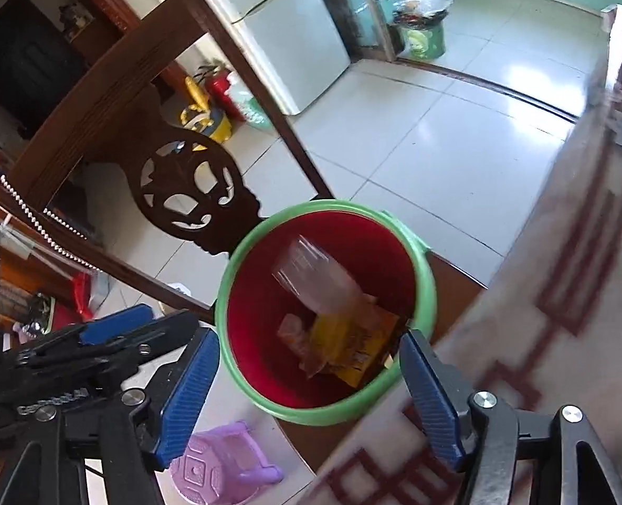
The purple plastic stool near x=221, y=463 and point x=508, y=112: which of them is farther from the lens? Point x=508, y=112 is farther.
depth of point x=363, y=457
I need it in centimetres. I'd say 17.7 centimetres.
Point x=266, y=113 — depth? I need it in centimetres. Its depth is about 46.0 centimetres.
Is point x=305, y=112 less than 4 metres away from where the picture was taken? Yes
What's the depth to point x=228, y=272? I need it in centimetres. 37.9 centimetres.
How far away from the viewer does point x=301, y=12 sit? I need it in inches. Close to 47.9 inches.
